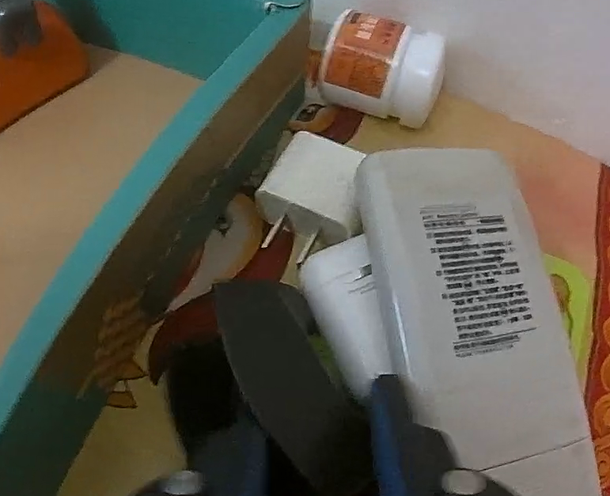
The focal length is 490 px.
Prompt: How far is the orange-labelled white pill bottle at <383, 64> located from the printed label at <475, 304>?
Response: About 9.6 centimetres.

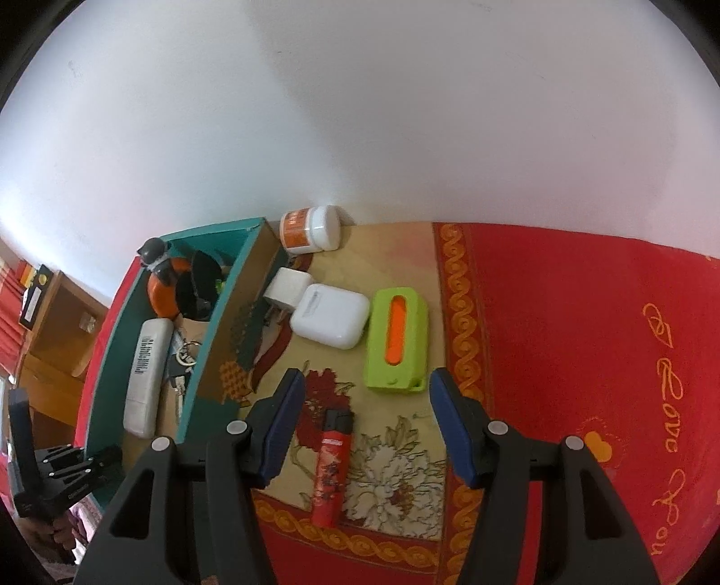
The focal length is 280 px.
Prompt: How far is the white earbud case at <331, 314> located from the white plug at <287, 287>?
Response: About 4.9 centimetres.

